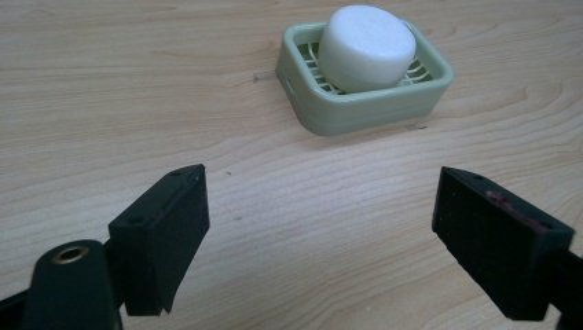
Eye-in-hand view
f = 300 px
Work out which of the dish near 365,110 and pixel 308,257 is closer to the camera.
From the camera's viewpoint, the closer of the dish near 365,110 and pixel 308,257 is pixel 308,257.

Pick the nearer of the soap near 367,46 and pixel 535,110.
Measured from the camera, the closer of the soap near 367,46 and pixel 535,110 is the soap near 367,46.

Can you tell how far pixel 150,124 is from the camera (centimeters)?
The distance from the camera to pixel 150,124 is 19.5 centimeters.

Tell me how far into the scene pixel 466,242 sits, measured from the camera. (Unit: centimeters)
In this image, the depth of pixel 466,242 is roughly 8.0 centimeters.

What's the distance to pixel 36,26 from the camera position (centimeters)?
Relative to the camera, pixel 36,26 sits at a depth of 22.3 centimeters.

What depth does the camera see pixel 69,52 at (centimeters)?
The camera sees pixel 69,52 at a depth of 21.5 centimeters.

